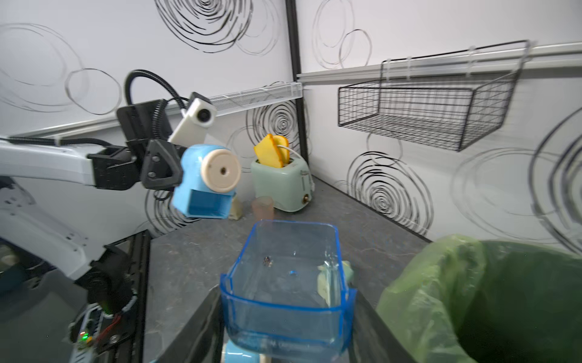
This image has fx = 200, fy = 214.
**From the camera's point of view, which is nearer: pixel <468, 20> or pixel <171, 34>?**
pixel <468, 20>

**From the camera's point of view, which is nearer: pixel <412, 268> or pixel <360, 321>?**
pixel <360, 321>

**From the camera's point of view, which is nearer: pixel <239, 318> or pixel <75, 237>?**
pixel <239, 318>

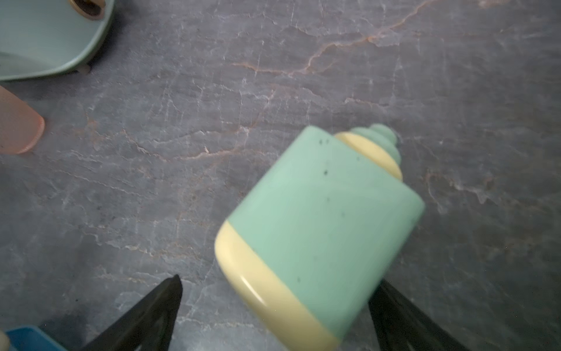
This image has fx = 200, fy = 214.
**From the camera's point of view, which is nearer: pixel <48, 132> or pixel <311, 89>?**
pixel <311, 89>

**From the camera's point of view, which is nearer: pixel <116, 77> or pixel <292, 93>?**
pixel <292, 93>

**From the camera's point of view, which is nearer: pixel <55, 54> or pixel <137, 38>?**
pixel <55, 54>

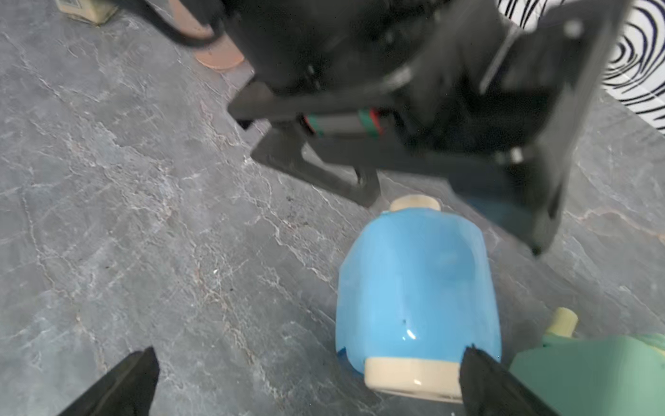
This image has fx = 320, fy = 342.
**From the camera's point of view, which is nearer: pixel <69, 104> or pixel <375, 110>?**
pixel <375, 110>

**From the camera's point of view, which is nearer: pixel <537, 73> or pixel <131, 192>?**
pixel <537, 73>

**From the camera's point of view, which is nearer: pixel <488, 100> or pixel <236, 173>?**
pixel <488, 100>

